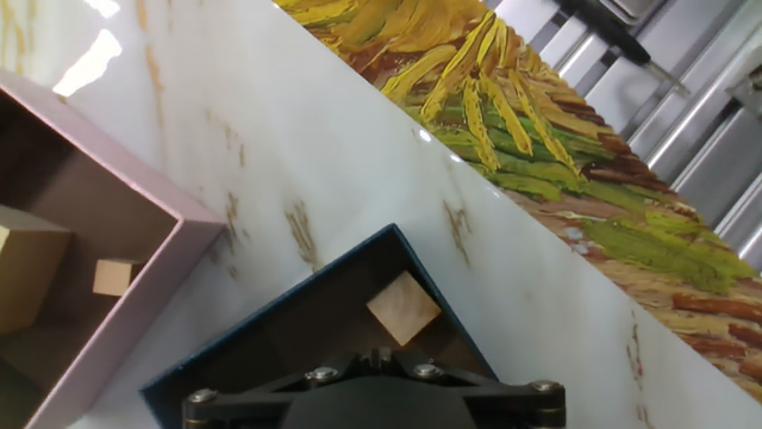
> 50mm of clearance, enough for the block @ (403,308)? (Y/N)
Y.
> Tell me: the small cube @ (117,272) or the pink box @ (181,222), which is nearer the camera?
pink box
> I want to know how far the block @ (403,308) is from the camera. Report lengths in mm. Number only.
298
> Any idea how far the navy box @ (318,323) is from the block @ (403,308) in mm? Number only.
60
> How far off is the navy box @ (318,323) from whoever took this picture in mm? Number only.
326
